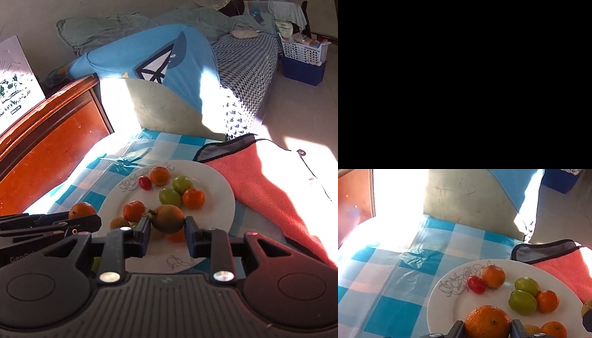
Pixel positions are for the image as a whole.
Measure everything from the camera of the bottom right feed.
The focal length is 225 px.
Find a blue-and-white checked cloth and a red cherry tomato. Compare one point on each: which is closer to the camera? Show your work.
Blue-and-white checked cloth: pixel (375, 303), depth ≈ 24.9 cm
Red cherry tomato: pixel (476, 284), depth ≈ 28.4 cm
Compare the depths: 24.9 < 28.4
Answer: blue-and-white checked cloth
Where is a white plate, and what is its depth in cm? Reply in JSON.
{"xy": [443, 319], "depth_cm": 24.3}
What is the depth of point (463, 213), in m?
0.406
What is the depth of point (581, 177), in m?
2.226
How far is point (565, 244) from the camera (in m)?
0.374
